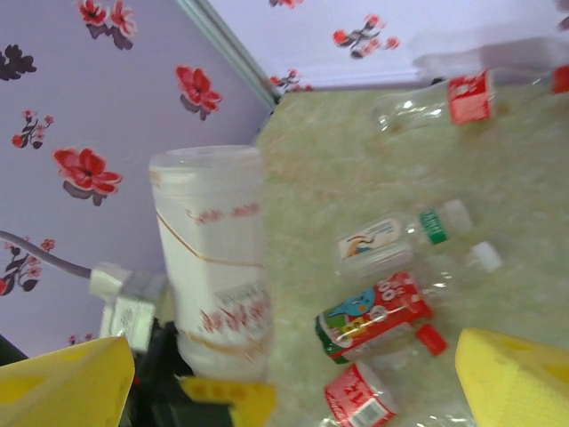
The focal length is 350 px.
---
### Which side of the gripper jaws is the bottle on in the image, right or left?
Right.

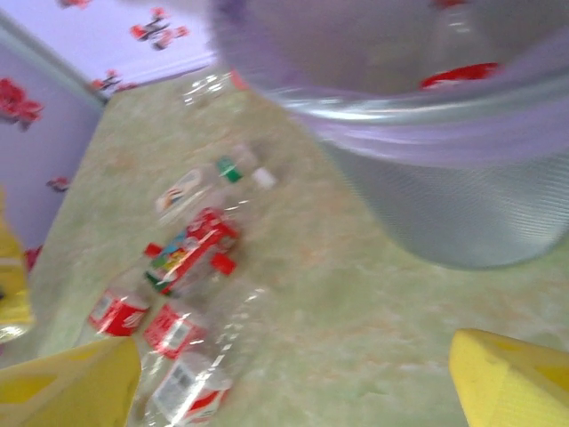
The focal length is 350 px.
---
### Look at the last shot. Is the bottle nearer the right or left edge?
Right.

